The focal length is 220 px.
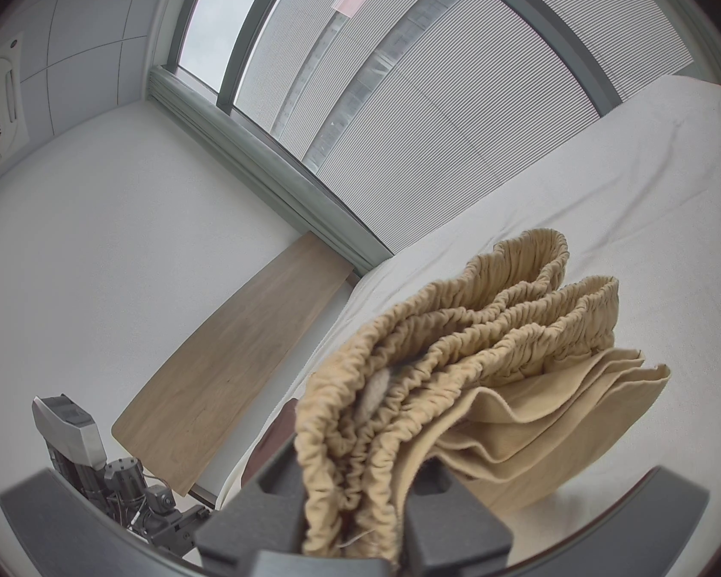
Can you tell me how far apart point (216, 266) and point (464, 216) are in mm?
1208

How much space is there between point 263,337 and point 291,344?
0.137 metres

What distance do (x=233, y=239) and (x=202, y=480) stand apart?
3.925ft

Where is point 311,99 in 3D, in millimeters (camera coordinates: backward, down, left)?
(-996, -1056, 259)

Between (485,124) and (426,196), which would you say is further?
(426,196)

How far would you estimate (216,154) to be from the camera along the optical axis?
3.998 ft

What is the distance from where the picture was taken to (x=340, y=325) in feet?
3.355

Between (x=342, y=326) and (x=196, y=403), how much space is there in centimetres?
70.8

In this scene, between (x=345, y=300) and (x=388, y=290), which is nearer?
(x=388, y=290)

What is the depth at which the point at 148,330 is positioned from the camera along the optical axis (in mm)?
720

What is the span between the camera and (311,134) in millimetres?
1136

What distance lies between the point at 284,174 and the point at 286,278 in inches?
23.70

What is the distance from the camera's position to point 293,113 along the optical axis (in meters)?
1.083

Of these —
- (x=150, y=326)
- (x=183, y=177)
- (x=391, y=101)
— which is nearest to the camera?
(x=150, y=326)

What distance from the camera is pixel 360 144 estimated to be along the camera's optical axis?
3.515 ft

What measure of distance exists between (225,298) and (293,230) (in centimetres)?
65.1

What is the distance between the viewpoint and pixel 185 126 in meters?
1.120

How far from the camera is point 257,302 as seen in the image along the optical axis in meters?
1.030

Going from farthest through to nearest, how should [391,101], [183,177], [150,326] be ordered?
[183,177]
[391,101]
[150,326]

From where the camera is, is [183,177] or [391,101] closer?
[391,101]

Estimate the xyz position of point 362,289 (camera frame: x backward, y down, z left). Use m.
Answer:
(-1.217, 0.006, -0.011)

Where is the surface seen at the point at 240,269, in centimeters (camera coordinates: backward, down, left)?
(-109.8, -10.4, 64.5)

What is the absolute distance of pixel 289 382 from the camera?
0.966 m
